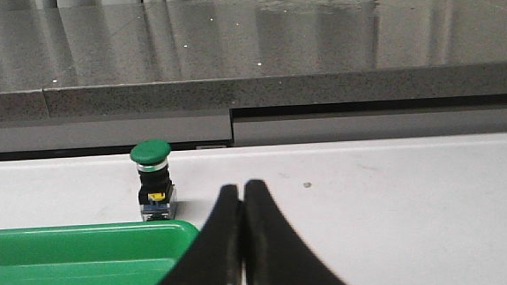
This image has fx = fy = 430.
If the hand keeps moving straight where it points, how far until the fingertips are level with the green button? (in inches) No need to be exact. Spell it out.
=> eleven inches
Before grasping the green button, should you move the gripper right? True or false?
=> false
